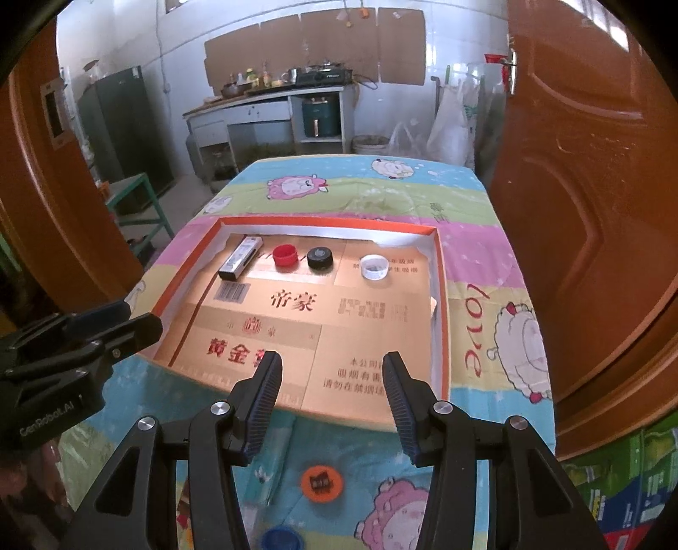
Query: Am I right that the white cap located at (374, 267) is wider than 62 millimetres?
A) Yes
B) No
Result: B)
Query: What's the distance from my viewpoint to the red cap located at (285, 255)?
A) 498 millimetres
B) 320 millimetres
Result: B)
Query: Between the white cap located at (374, 267) and the green bench located at (156, 202), what's closest to the camera?
A) the white cap
B) the green bench
Result: A)
Query: Could you estimate how far the orange-rimmed shallow tray located at (441, 296) is from the camera?
A) 236 millimetres
B) 83 millimetres
C) 140 millimetres
D) 49 millimetres
Result: A)
Query: farther from camera: the orange cap located at (321, 482) or the black cap located at (320, 257)?
A) the black cap
B) the orange cap
Result: A)
